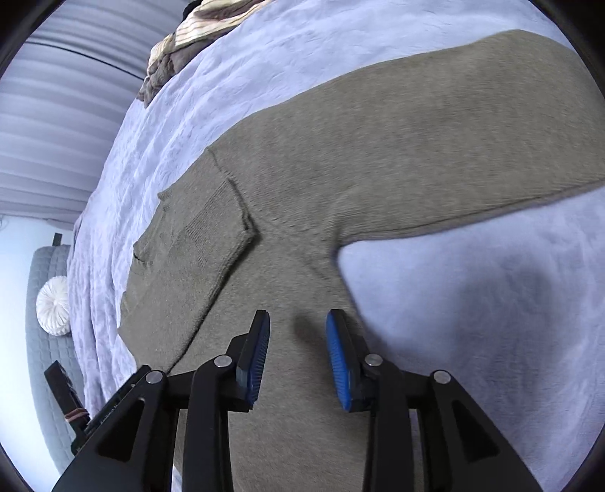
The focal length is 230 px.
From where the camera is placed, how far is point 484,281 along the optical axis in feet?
0.264

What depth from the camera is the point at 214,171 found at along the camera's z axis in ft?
0.670

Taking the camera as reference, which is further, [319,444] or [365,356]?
[319,444]

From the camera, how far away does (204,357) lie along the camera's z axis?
18.9cm

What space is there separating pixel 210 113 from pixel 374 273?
0.244m

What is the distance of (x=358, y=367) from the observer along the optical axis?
2.90 inches

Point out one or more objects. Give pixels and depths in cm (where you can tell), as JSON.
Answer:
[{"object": "round white cushion", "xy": [55, 304]}, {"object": "sweater", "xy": [379, 151], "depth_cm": 12.0}]

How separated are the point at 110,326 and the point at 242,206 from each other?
2.049 feet

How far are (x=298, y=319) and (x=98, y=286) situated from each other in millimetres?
823

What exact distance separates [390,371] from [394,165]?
4.01 inches

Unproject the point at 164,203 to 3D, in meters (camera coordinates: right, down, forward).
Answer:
(-0.172, -0.069, 0.263)

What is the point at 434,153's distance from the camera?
9.9cm

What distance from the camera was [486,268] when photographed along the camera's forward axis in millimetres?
80

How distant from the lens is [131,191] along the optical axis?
14.24 inches

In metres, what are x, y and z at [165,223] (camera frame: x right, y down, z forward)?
(-0.164, -0.041, 0.257)

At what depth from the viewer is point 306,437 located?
12.9 cm

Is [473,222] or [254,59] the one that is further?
[254,59]

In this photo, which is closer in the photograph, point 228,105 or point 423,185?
point 423,185
